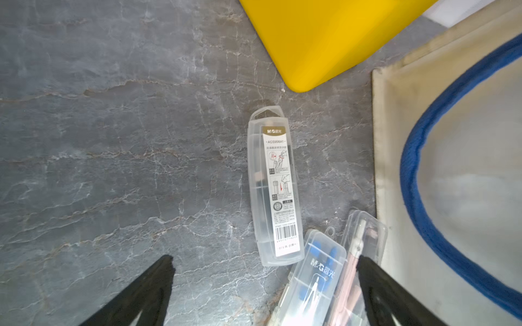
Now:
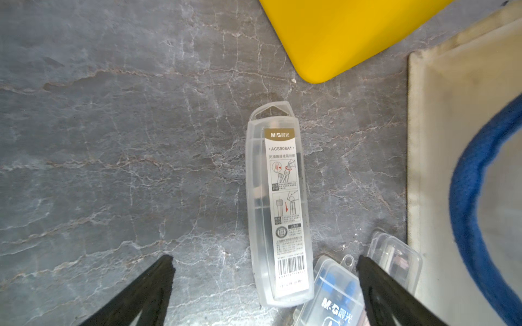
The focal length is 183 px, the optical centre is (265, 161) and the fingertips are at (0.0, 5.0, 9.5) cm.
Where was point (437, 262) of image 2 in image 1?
[399, 233]
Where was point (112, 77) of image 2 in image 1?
[139, 85]
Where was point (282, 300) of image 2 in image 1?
[280, 260]
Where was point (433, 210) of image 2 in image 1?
[395, 191]
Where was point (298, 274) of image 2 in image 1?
[292, 239]
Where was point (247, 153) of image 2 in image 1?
[249, 146]
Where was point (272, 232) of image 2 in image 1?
[270, 206]
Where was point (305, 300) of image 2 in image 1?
[298, 260]
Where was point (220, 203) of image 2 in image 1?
[227, 187]
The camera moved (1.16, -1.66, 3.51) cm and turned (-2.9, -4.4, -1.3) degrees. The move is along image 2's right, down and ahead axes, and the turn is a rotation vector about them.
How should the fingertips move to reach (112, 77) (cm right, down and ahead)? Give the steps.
In image 1: (139, 85)
Lens distortion: small
Without the rotation = (139, 85) rotated by (2.9, 4.4, 1.3) degrees = (158, 75)
Shift in x = 158 - 112 = 46 px
Pixels from centre = 158 - 265 = -107 px
Depth = (focal length · move right - pixels from centre · move ahead) / shift = (183 · 1.16 - (-107) · 3.51) / 46 = (212.28 - (-375.57)) / 46 = 587.85 / 46 = 12.8 cm
Right of the camera ≈ -10.7 cm
Down from the camera ≈ -5.5 cm
Offset = (right, down, depth) - fingertips = (-10.7, -5.5, 12.8) - (0.0, 5.0, 9.5) = (-10.7, -10.5, 3.3) cm
Between the fingers? no
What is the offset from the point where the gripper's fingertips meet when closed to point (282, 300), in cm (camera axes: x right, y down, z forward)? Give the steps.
In image 1: (280, 260)
Lens distortion: small
Without the rotation = (280, 260) rotated by (2.9, 4.4, 1.3) degrees = (292, 250)
Shift in y = 250 - 300 = -50 px
Pixels from centre = 250 - 161 = 89 px
Depth = (focal length · move down - pixels from centre · move ahead) / shift = (183 · (-1.66) - 89 · 3.51) / (-50) = (-303.78 - 312.39) / (-50) = -616.17 / (-50) = 12.3 cm
Right of the camera ≈ 1.1 cm
Down from the camera ≈ 8.8 cm
Offset = (right, down, depth) - fingertips = (1.1, 8.8, 12.3) - (0.0, 5.0, 9.5) = (1.1, 3.8, 2.8) cm
Between the fingers? no
